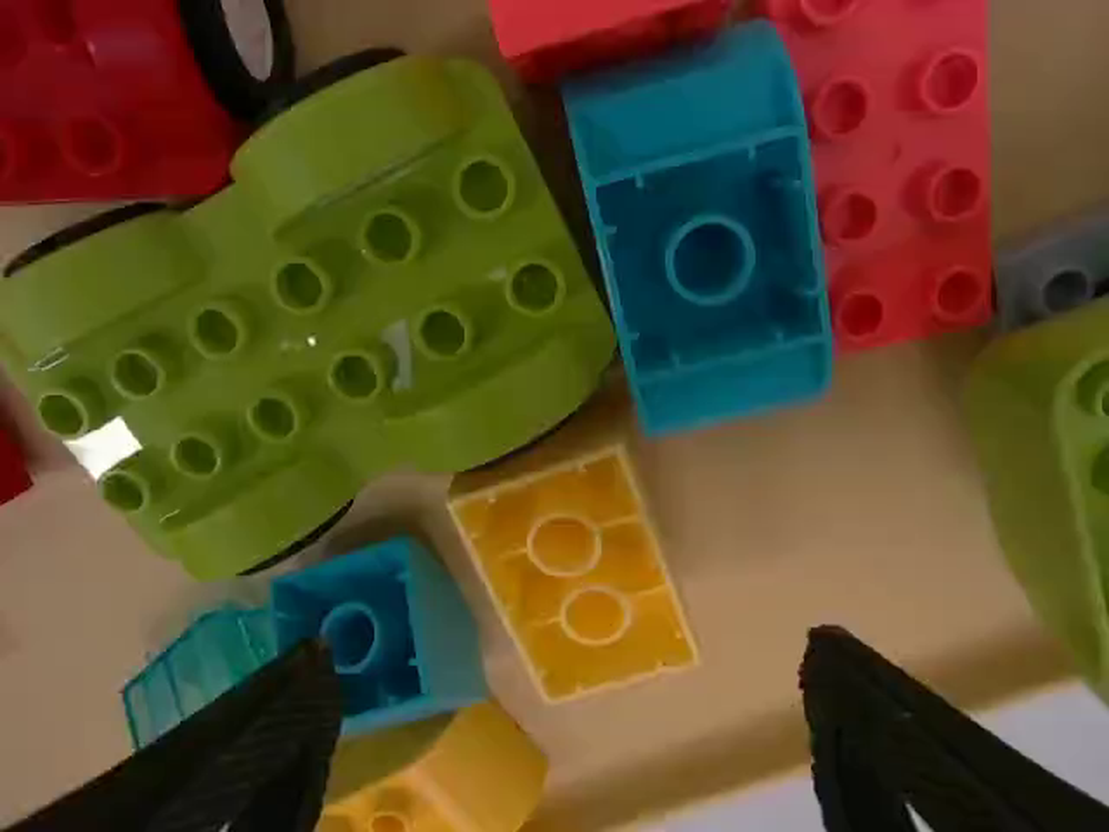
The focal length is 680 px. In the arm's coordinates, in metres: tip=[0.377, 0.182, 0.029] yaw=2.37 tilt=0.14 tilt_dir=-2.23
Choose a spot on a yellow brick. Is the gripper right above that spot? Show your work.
Yellow brick: at (572, 569)
Going straight down, the gripper lands at: (574, 560)
Gap right in the picture: about -0.001 m
Gap up in the picture: about -0.002 m
Picture right, in the arm's axes = (cos(yaw), sin(yaw)) = (cos(2.37), sin(2.37)) = (-0.717, 0.697)
Picture up, in the arm's axes = (-sin(yaw), cos(yaw)) = (-0.697, -0.717)
Move = gap right * picture right + gap up * picture up = -0.001 * (-0.717, 0.697) + (-0.002) * (-0.697, -0.717) = (0.002, 0.001) m
Goal = tip + move = (0.377, 0.182) + (0.002, 0.001) = (0.379, 0.183) m
Distance to move = sqrt(0.002^2 + 0.001^2) = 0.002 m
Lined up (within 0.02 m)? 0.002 < 0.02, so yes
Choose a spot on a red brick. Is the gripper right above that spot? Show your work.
Red brick: at (893, 165)
Going straight down, the gripper lands at: (574, 560)
Gap right in the picture: about 0.050 m
Gap up in the picture: about 0.067 m
Picture right, in the arm's axes = (cos(yaw), sin(yaw)) = (cos(2.37), sin(2.37)) = (-0.717, 0.697)
Picture up, in the arm's axes = (-sin(yaw), cos(yaw)) = (-0.697, -0.717)
Move = gap right * picture right + gap up * picture up = 0.050 * (-0.717, 0.697) + 0.067 * (-0.697, -0.717) = (-0.083, -0.013) m
Goal = tip + move = (0.377, 0.182) + (-0.083, -0.013) = (0.294, 0.169) m
Distance to move = sqrt((-0.083)^2 + (-0.013)^2) = 0.084 m
Lined up (within 0.02 m)? 0.084 >= 0.02, so no
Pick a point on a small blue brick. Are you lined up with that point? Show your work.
Small blue brick: at (390, 633)
Going straight down, the gripper lands at: (574, 560)
Gap right in the picture: about -0.037 m
Gap up in the picture: about -0.019 m
Picture right, in the arm's axes = (cos(yaw), sin(yaw)) = (cos(2.37), sin(2.37)) = (-0.717, 0.697)
Picture up, in the arm's axes = (-sin(yaw), cos(yaw)) = (-0.697, -0.717)
Move = gap right * picture right + gap up * picture up = -0.037 * (-0.717, 0.697) + (-0.019) * (-0.697, -0.717) = (0.040, -0.012) m
Goal = tip + move = (0.377, 0.182) + (0.040, -0.012) = (0.417, 0.170) m
Distance to move = sqrt(0.040^2 + (-0.012)^2) = 0.042 m
Lined up (within 0.02 m)? 0.042 >= 0.02, so no
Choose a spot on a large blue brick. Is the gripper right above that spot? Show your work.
Large blue brick: at (702, 227)
Going straight down, the gripper lands at: (574, 560)
Gap right in the picture: about 0.020 m
Gap up in the picture: about 0.058 m
Picture right, in the arm's axes = (cos(yaw), sin(yaw)) = (cos(2.37), sin(2.37)) = (-0.717, 0.697)
Picture up, in the arm's axes = (-sin(yaw), cos(yaw)) = (-0.697, -0.717)
Move = gap right * picture right + gap up * picture up = 0.020 * (-0.717, 0.697) + 0.058 * (-0.697, -0.717) = (-0.055, -0.028) m
Goal = tip + move = (0.377, 0.182) + (-0.055, -0.028) = (0.322, 0.154) m
Distance to move = sqrt((-0.055)^2 + (-0.028)^2) = 0.062 m
Lined up (within 0.02 m)? 0.062 >= 0.02, so no
